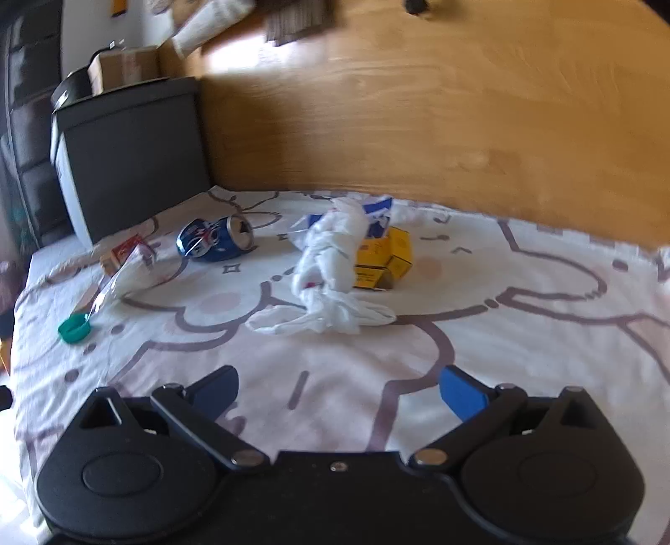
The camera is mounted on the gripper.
> For this image, determine the depth of the spot at (392, 219).
about 43.9 centimeters
> For this image, determine the depth of the spot at (320, 294).
about 25.3 centimeters
> For this image, determine the depth of the spot at (87, 265).
about 49.2 centimeters
> For this image, determine the depth of the small yellow box @ (383, 260).
about 28.9 centimeters
> For this image, determine the depth of the spot at (581, 355).
about 19.1 centimeters
> For this image, determine the depth of the spot at (287, 76).
about 47.3 centimeters
